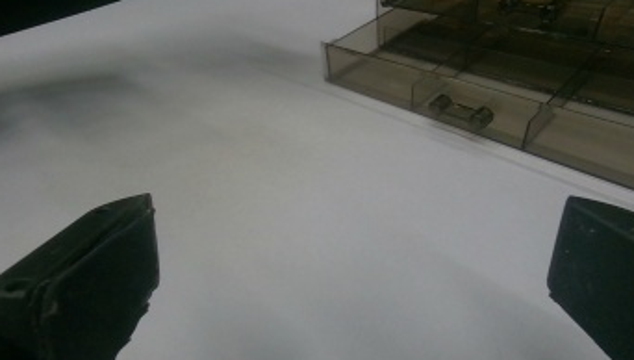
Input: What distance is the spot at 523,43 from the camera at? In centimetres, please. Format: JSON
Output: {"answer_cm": 27}
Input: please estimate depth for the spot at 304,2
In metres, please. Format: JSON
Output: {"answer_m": 0.46}
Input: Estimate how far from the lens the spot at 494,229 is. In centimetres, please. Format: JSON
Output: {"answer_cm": 18}
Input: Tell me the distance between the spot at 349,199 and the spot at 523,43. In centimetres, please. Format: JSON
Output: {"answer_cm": 17}
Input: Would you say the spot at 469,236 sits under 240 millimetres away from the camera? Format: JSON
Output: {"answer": true}
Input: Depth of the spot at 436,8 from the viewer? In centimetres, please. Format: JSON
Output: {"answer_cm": 28}
